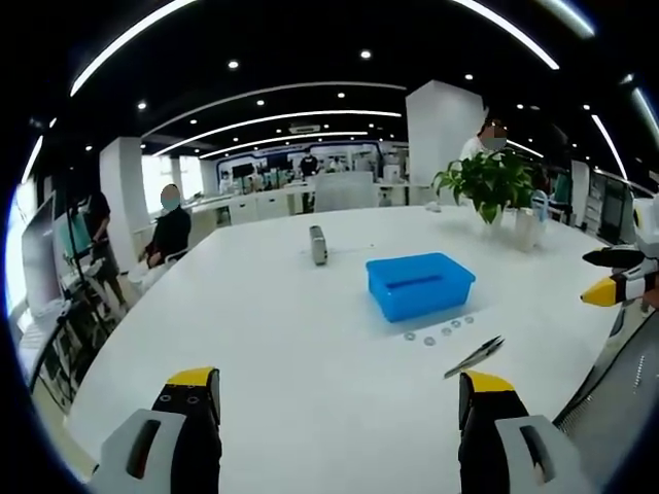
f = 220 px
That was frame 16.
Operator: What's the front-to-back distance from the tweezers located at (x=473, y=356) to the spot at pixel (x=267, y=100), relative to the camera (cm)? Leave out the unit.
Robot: 272
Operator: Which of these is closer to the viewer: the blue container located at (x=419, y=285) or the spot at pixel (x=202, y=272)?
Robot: blue container located at (x=419, y=285)
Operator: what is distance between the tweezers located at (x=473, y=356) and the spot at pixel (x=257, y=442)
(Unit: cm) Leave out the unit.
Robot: 28
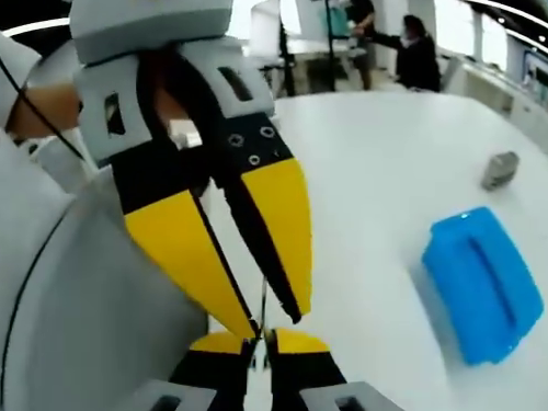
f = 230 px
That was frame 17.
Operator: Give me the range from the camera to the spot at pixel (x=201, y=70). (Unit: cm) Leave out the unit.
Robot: 8
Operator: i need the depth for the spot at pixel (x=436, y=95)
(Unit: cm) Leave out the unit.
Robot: 68
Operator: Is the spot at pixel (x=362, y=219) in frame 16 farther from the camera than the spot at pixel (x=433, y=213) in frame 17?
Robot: Yes.
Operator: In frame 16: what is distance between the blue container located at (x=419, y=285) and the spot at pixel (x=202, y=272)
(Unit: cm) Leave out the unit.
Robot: 57
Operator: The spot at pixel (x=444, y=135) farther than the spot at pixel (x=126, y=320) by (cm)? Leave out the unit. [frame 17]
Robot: 23
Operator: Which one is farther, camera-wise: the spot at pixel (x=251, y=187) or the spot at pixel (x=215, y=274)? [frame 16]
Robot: spot at pixel (x=251, y=187)
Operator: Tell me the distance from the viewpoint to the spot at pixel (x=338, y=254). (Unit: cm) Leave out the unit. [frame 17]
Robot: 27
